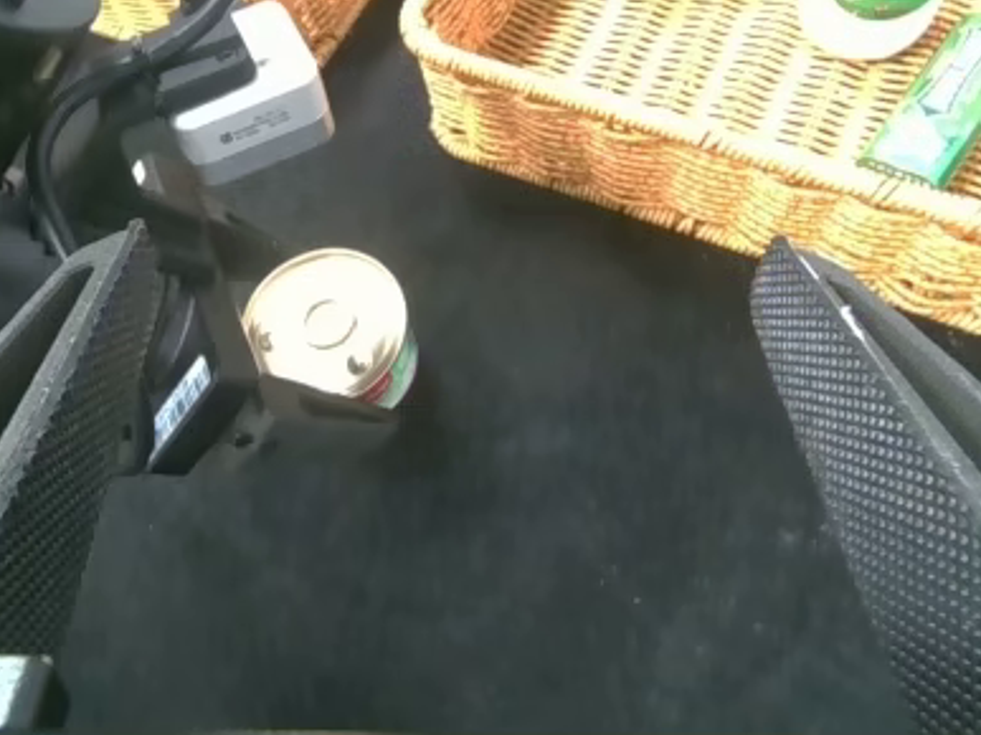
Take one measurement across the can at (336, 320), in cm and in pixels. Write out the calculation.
True span ~ 6.8 cm
Edges: (253, 294), (415, 345)
Apparent span = sqrt((415 - 253)**2 + (345 - 294)**2) = 170 px
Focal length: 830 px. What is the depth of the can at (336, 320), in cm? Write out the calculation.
Depth = focal length * true span / apparent span = 830 * 6.8 / 170 = 33.2 cm
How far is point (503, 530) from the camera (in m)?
0.30
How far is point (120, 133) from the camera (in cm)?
22.5
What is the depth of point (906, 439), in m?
0.09
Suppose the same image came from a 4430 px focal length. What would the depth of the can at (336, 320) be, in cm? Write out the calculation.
Depth = focal length * true span / apparent span = 4430 * 6.8 / 170 = 177.2 cm
